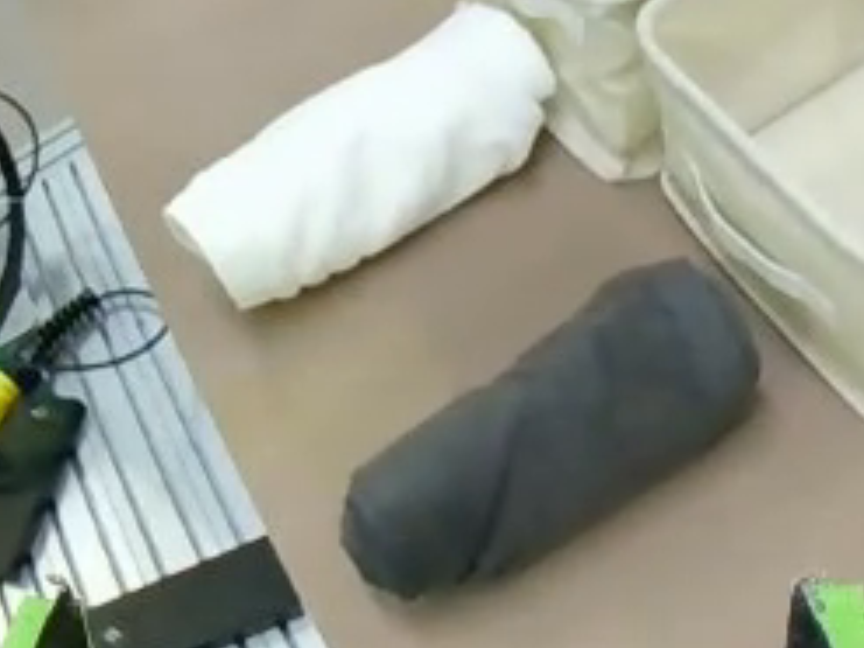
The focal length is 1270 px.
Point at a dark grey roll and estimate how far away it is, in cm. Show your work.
Position in the image: (648, 373)
Opposite edges: (370, 581), (736, 306)
Size in the image = √((736 - 370)² + (581 - 306)²) = 458 px
Real size ≈ 21.3 cm
Distance from the camera = focal length · real size / size in the image = 1270 · 21.3 / 458 = 59.1 cm
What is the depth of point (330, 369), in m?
0.71
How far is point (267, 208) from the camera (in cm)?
68.9
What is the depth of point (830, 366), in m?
0.60
